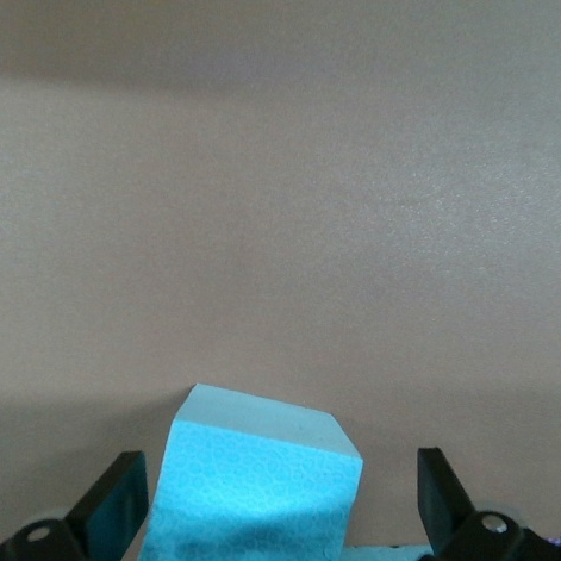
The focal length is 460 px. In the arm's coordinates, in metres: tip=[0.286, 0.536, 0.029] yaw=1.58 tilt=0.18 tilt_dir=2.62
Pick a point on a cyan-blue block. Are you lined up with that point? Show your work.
Cyan-blue block: pixel (260, 477)
Going straight down, the gripper lands at: (284, 455)
Offset right in the picture ≈ -0.009 m
Offset up in the picture ≈ 0.003 m
Picture right, in the arm's axes = (cos(yaw), sin(yaw)) = (cos(1.58), sin(1.58)) = (-0.009, 1.000)
Picture up, in the arm's axes = (-sin(yaw), cos(yaw)) = (-1.000, -0.009)
Move = offset right × picture right + offset up × picture up = -0.009 × (-0.009, 1.000) + 0.003 × (-1.000, -0.009) = (-0.003, -0.009) m
New position = tip + move = (0.286, 0.536) + (-0.003, -0.009) = (0.283, 0.527) m
Distance to move = √((-0.003)² + (-0.009)²) = 0.009 m
Lined up (within 0.02 m)? 0.009 < 0.02, so yes
